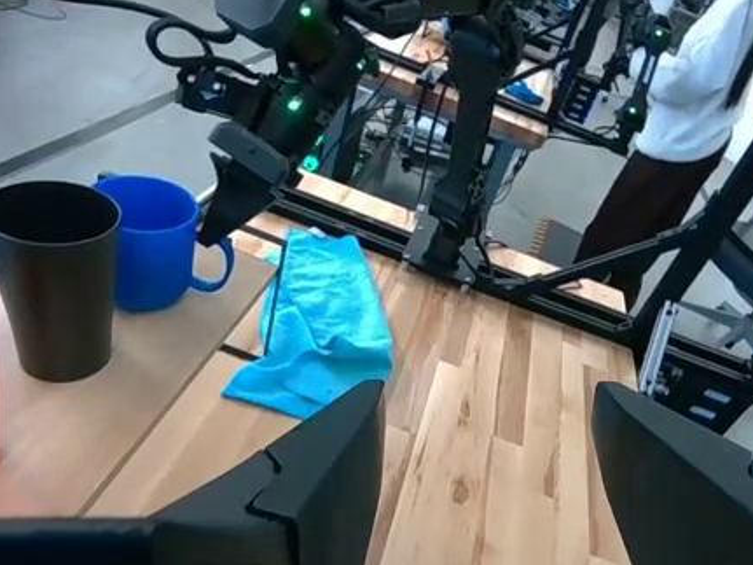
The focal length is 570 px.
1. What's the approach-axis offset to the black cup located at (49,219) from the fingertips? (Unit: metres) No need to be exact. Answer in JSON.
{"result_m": 0.28}
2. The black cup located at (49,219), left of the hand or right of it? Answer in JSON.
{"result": "left"}
